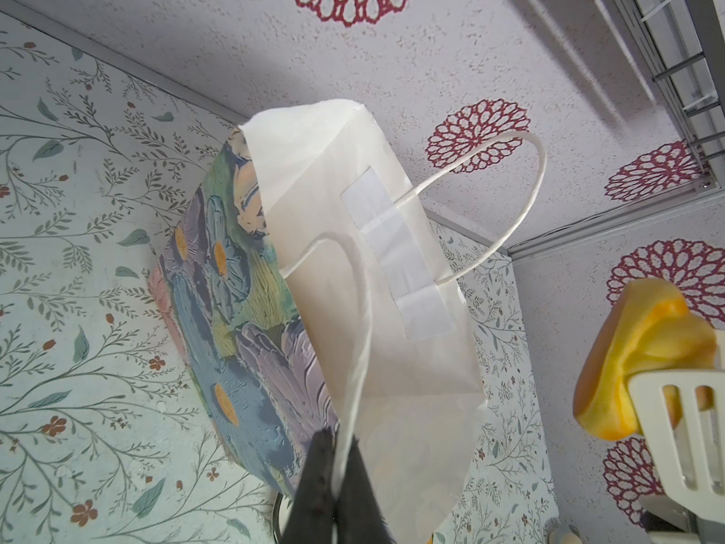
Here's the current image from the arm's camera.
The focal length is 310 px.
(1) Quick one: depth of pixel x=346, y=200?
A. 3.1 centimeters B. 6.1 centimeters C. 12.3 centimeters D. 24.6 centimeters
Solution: D. 24.6 centimeters
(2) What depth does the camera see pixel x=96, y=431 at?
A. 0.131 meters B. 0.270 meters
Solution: B. 0.270 meters
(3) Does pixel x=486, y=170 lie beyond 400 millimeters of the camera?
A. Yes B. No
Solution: A. Yes
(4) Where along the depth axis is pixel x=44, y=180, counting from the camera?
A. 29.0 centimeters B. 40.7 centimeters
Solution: A. 29.0 centimeters
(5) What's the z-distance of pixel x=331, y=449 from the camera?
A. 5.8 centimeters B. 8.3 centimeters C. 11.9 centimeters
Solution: B. 8.3 centimeters
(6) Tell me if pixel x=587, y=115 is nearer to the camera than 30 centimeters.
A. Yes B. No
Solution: B. No
